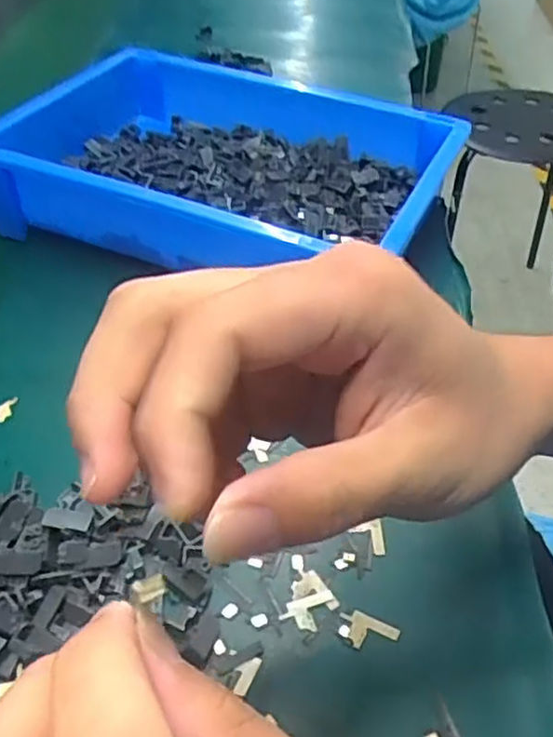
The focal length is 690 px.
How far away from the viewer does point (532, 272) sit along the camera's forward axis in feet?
5.195

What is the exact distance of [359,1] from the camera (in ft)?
2.879

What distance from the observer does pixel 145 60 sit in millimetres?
583

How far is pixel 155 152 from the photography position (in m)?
0.562

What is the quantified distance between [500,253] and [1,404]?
4.720 ft

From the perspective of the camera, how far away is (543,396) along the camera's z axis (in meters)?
0.218

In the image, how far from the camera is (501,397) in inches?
7.77

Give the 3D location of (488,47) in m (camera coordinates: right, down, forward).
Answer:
(0.729, -1.103, 2.359)

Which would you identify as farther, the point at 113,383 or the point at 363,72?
the point at 363,72

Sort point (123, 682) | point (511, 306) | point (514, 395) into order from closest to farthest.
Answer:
point (123, 682) < point (514, 395) < point (511, 306)

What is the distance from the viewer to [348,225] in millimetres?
484

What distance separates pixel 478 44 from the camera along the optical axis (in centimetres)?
232.3

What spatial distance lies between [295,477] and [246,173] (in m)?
0.388

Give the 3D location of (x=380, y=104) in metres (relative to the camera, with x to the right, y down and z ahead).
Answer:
(0.080, -0.203, 0.531)

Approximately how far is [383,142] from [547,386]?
0.360 m

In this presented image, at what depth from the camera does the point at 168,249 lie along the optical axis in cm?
46.0

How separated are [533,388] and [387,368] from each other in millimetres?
59

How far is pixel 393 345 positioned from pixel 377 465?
0.032 metres

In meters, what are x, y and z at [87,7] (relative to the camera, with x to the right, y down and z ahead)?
(-0.358, -0.683, 1.333)

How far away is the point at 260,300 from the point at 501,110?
128.6 centimetres

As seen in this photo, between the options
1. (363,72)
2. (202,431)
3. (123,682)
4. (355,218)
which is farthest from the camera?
(363,72)

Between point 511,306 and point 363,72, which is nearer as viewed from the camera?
point 363,72

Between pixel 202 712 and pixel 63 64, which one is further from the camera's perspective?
pixel 63 64
